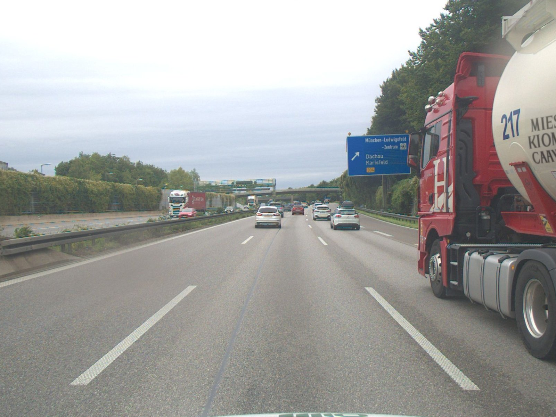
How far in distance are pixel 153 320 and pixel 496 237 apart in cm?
491

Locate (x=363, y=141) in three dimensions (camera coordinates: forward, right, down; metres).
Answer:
(72.78, 11.12, -8.33)

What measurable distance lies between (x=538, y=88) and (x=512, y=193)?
254 cm

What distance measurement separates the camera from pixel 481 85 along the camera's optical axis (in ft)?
26.3

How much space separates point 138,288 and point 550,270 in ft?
23.9

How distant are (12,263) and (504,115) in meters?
10.4

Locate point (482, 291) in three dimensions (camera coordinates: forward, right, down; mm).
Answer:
(7756, 2847, 1099)

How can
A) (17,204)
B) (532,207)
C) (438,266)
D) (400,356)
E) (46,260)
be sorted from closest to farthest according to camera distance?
(400,356)
(532,207)
(438,266)
(46,260)
(17,204)

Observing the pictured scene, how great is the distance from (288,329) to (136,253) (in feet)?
39.2

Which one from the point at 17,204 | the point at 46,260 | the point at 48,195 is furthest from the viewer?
the point at 48,195

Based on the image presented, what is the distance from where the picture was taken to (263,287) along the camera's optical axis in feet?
35.1

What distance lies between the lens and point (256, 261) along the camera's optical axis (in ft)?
51.7

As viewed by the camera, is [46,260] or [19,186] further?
[19,186]

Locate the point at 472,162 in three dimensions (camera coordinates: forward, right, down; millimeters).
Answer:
(8003, 2805, -633)

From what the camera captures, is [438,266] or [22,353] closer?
[22,353]

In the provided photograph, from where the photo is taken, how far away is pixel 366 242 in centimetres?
2473

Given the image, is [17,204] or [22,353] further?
[17,204]

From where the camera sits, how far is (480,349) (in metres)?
6.19

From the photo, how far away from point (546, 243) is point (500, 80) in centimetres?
245

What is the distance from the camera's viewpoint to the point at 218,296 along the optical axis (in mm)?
9596

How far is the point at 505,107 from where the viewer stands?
7997 mm

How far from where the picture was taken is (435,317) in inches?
312

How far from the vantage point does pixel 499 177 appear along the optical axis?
803 centimetres
